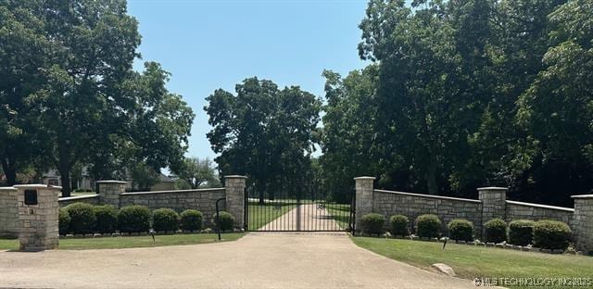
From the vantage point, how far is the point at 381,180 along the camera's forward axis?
1288 inches

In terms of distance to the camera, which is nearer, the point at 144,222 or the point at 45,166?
the point at 144,222

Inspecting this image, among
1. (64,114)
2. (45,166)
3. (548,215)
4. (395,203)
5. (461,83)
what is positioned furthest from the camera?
(45,166)

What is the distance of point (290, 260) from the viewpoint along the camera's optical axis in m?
9.35

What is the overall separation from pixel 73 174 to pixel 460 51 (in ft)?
165

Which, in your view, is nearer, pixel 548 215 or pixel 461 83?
pixel 548 215

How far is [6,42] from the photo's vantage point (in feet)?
78.8

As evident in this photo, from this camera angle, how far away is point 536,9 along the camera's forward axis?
19.8 meters

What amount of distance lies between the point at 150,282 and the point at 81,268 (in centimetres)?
190

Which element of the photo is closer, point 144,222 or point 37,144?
point 144,222

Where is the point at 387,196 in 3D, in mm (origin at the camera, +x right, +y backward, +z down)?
(3122, -15594, 1791)

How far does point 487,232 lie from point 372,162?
12.7 meters

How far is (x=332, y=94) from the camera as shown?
33.6 meters

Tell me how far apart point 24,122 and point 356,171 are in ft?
67.7

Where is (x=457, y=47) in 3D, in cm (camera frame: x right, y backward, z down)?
(755, -2141, -455)

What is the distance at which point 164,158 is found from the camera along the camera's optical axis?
29.4 m

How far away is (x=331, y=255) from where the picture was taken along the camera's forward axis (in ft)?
33.4

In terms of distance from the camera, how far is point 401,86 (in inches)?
893

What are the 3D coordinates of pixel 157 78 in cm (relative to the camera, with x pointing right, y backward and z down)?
(-900, -2962, -431)

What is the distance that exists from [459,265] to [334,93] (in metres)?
25.8

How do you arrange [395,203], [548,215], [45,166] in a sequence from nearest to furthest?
[548,215]
[395,203]
[45,166]

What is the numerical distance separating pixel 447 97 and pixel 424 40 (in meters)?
3.00

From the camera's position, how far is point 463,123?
21141mm
